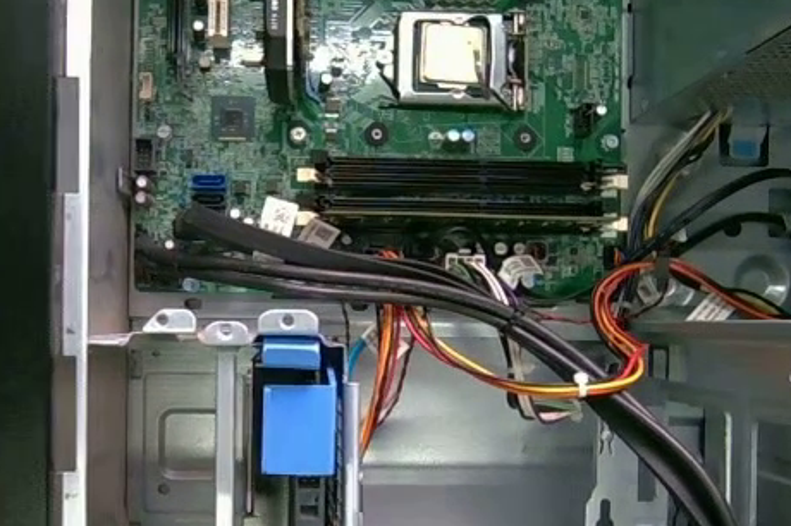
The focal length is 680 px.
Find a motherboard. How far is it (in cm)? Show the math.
Location: (370, 79)
Endpoints: (134, 101), (619, 101)
Span in the image = 619 - 134 = 485 px
True span ≈ 24.3 cm
Depth = focal length · true span / span in the image = 680 · 24.3 / 485 = 34.1 cm
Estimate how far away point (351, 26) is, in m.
0.34
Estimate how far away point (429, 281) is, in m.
0.28
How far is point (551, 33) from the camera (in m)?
0.34
